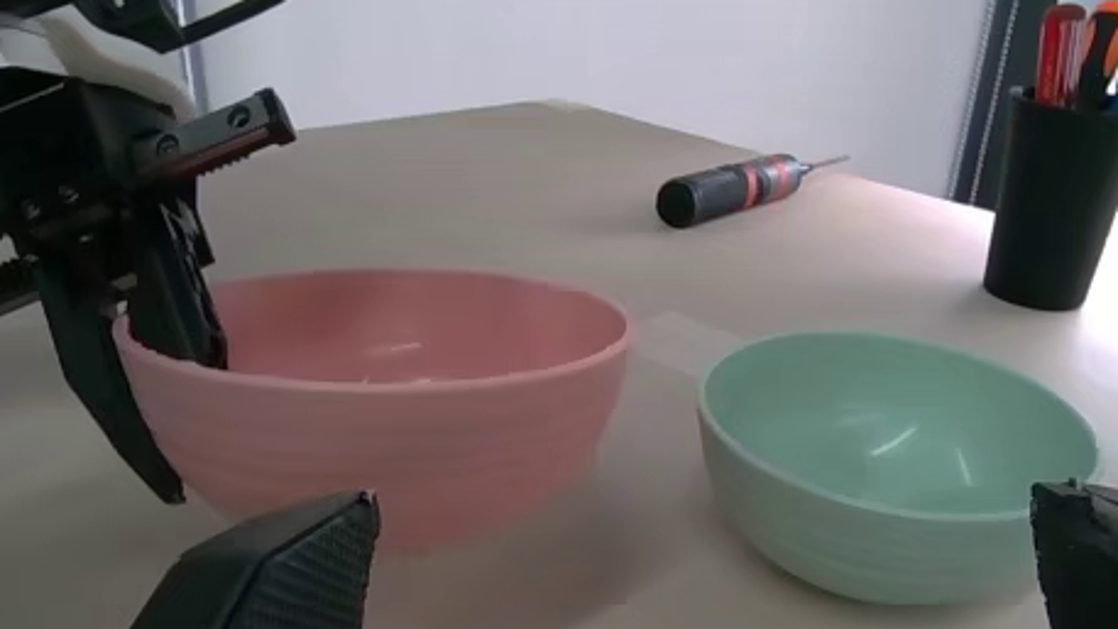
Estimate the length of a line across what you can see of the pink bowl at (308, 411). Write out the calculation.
Real span ≈ 12.7 cm
Edge pixels: (143, 411), (612, 411)
Apparent span = 612 − 143 = 469 px
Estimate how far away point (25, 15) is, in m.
0.226
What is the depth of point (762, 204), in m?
0.731
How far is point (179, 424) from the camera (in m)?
0.243
